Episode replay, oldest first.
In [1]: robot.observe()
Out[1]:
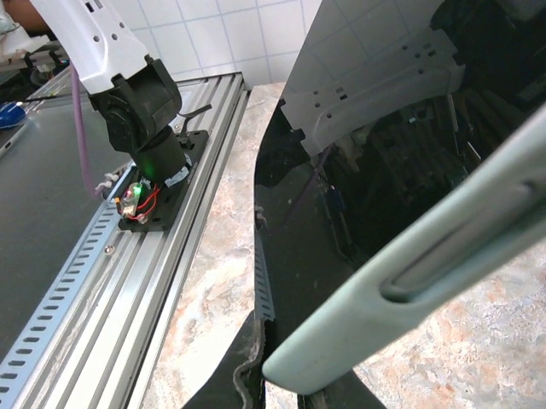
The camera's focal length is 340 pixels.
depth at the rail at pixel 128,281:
35.0 centimeters.
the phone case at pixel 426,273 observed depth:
4.8 centimeters.
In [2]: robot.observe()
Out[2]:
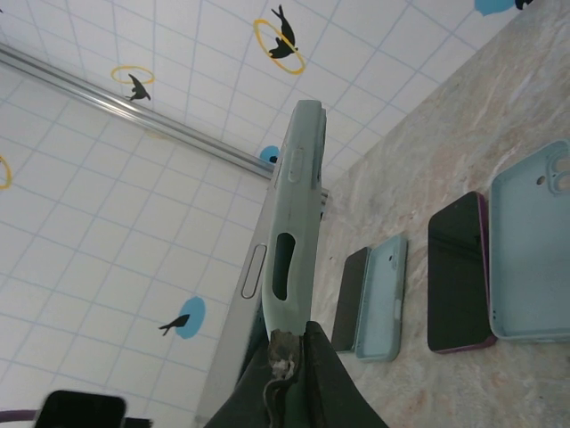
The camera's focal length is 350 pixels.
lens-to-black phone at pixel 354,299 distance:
47.4 centimeters.
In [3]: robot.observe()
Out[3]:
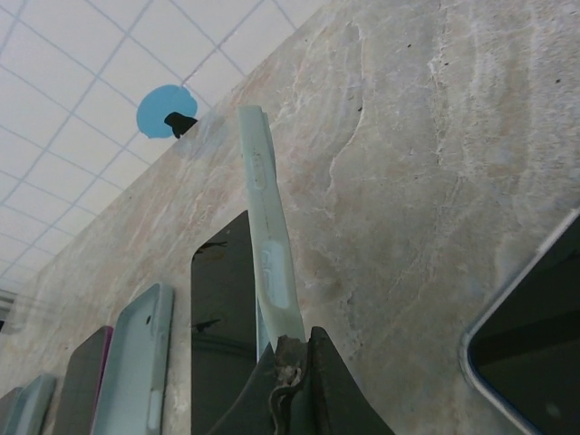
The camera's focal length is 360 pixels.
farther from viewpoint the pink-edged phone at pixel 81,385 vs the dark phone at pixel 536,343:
The pink-edged phone.
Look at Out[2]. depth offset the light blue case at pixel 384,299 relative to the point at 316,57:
-13.6 centimeters.
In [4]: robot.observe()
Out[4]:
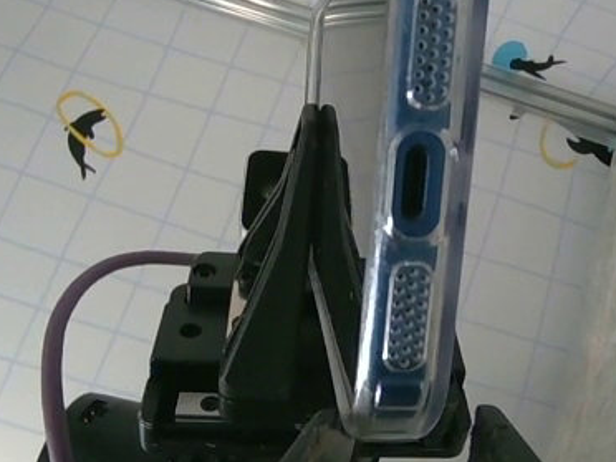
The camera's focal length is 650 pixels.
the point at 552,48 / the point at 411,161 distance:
79.1 centimeters.
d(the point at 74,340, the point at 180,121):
30.3 centimeters.
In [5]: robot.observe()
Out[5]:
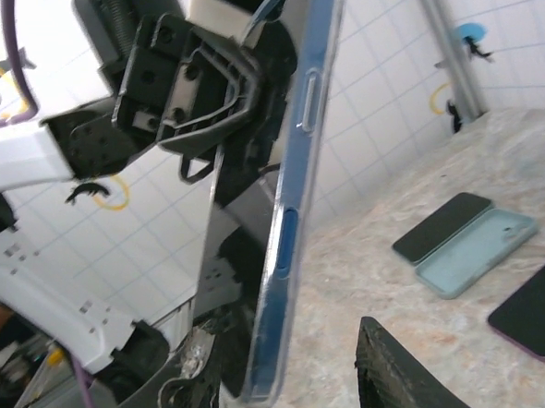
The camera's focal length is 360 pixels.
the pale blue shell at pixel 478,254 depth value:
43.9 centimeters.
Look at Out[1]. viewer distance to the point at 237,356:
6.7 centimeters.
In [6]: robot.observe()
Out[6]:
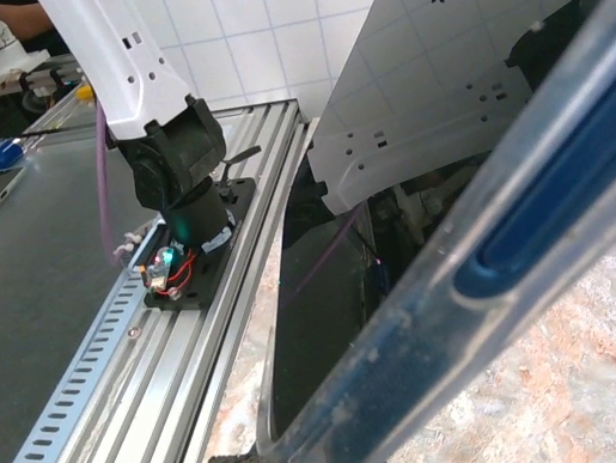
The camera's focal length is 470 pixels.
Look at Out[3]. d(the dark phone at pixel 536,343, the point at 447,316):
3.6 centimeters.
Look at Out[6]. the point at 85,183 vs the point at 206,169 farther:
The point at 85,183.
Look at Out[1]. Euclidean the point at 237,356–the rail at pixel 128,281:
32.3 centimeters.
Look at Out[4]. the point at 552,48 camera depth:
77.7 centimeters.
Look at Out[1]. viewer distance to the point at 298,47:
62.3 centimeters.
